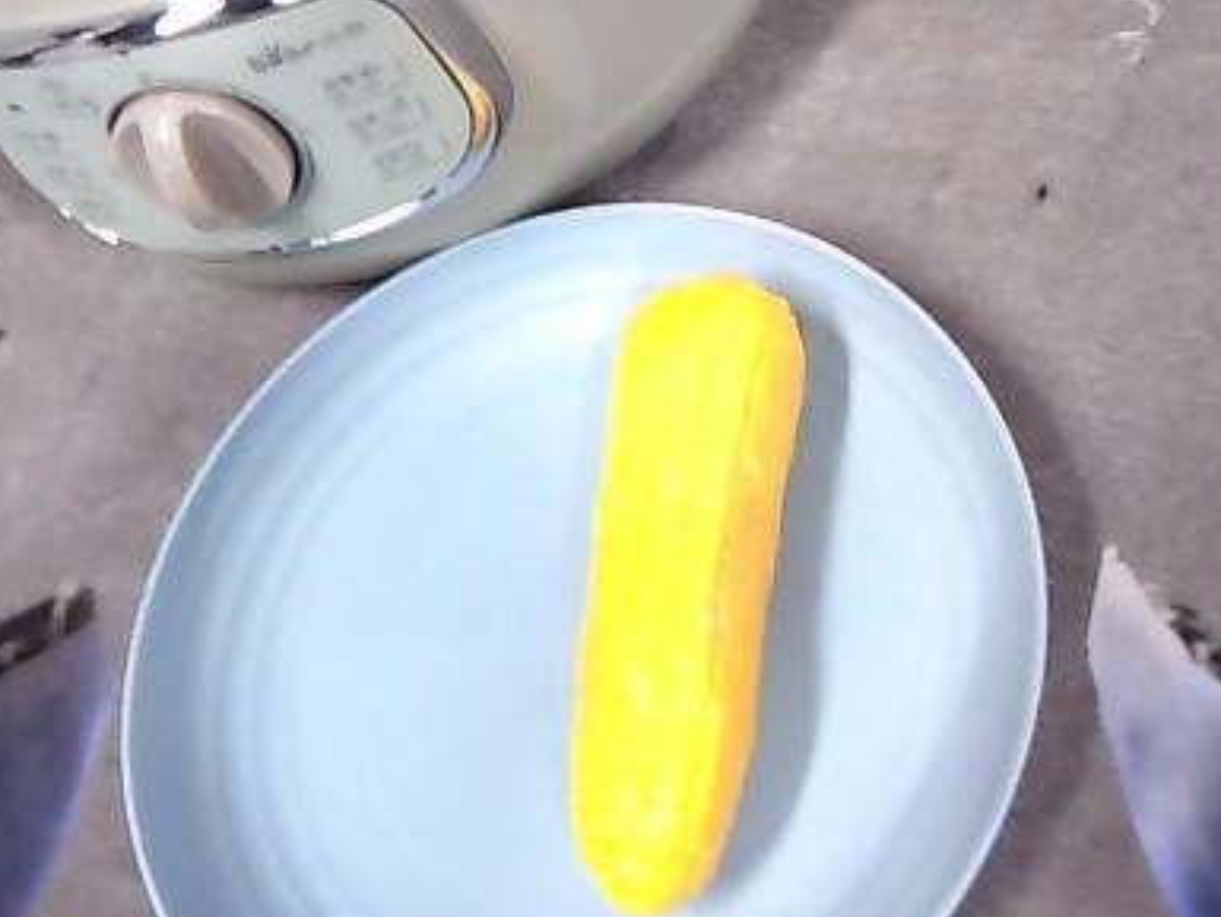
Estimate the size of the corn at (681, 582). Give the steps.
True span ≈ 12.9 cm
Edges: (638, 916), (722, 277)
Span in the image = √((722 − 638)² + (916 − 277)²) = 644 px
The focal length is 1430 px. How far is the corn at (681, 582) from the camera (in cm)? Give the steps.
Depth = focal length × true span / span in the image = 1430 × 12.9 / 644 = 28.6 cm
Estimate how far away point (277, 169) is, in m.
0.312
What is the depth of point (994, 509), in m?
0.287
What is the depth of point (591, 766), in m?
0.266
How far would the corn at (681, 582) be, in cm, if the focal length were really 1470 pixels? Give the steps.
Depth = focal length × true span / span in the image = 1470 × 12.9 / 644 = 29.4 cm
